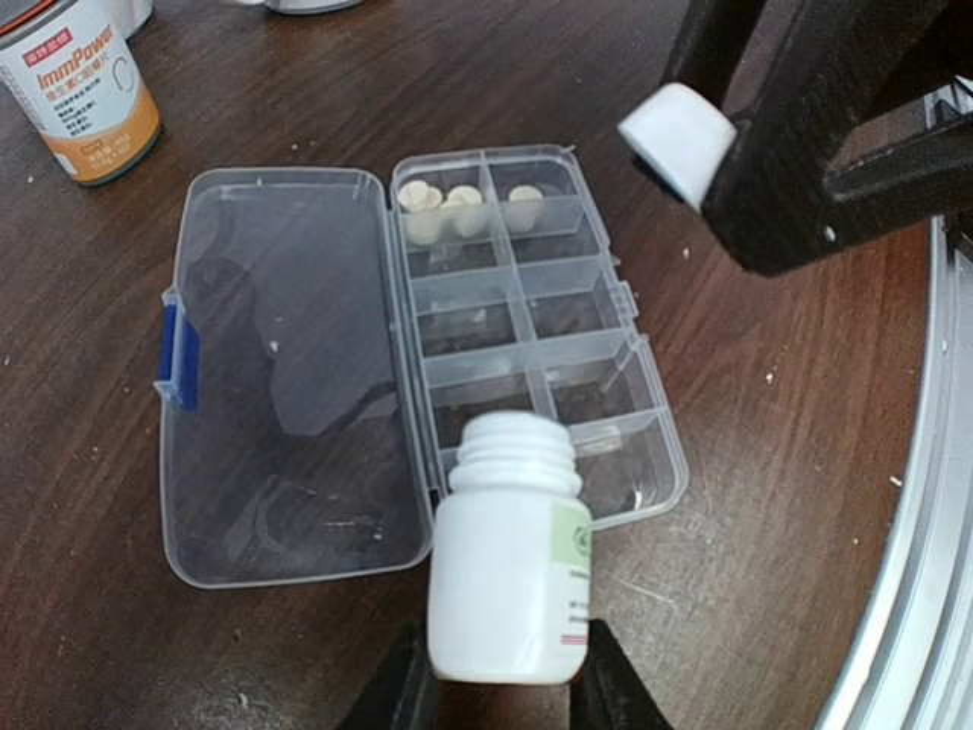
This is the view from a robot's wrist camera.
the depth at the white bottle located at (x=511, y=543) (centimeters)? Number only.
7.9
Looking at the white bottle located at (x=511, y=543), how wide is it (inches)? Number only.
1.0
